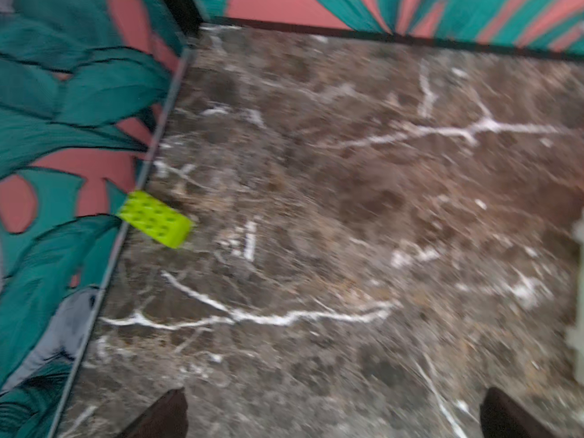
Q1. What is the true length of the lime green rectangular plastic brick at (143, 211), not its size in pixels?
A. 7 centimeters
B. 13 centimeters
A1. A

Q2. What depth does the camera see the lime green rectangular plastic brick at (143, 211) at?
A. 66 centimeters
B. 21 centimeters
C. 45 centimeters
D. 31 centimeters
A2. D

